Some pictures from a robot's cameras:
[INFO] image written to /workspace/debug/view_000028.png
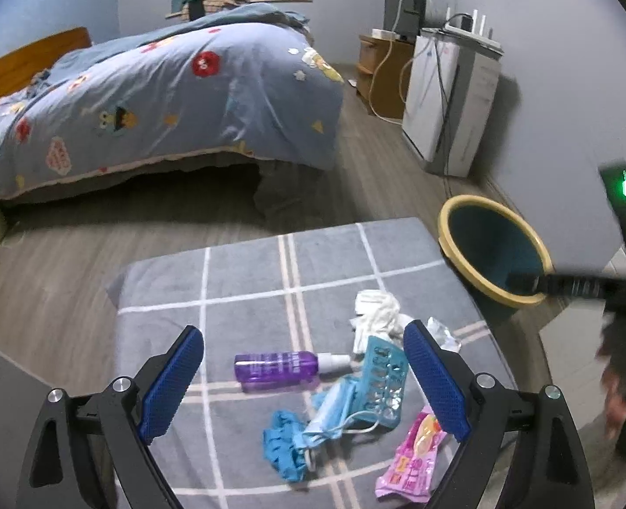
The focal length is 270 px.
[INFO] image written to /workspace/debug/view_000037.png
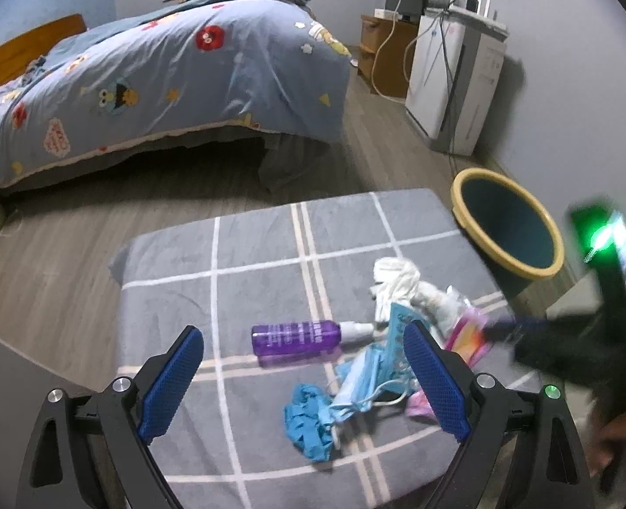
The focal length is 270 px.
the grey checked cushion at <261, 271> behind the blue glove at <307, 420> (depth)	0.126 m
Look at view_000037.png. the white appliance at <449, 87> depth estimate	0.768 m
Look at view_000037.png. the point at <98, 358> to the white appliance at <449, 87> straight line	1.357 m
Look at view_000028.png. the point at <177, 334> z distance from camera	0.304 m
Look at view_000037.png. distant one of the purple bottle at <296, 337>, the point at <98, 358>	The point at <98, 358>
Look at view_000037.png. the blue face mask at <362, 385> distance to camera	0.214 m
